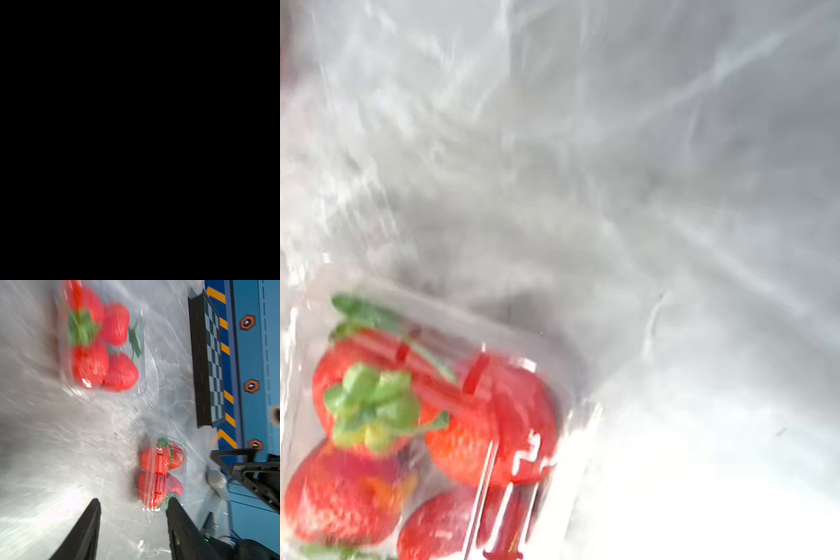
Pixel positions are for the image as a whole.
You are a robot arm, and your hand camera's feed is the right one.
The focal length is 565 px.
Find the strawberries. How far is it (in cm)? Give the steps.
Pixel: (349, 489)
Edges: (337, 545), (359, 453)
Size in pixels = √((359 − 337)² + (545 − 453)²) = 95 px
Actual size ≈ 2.9 cm
Distance from the camera = focal length × actual size ÷ size in pixels = 565 × 2.9 ÷ 95 = 17.2 cm
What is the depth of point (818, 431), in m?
0.144
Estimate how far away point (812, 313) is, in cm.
14.1
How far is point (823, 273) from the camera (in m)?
0.139
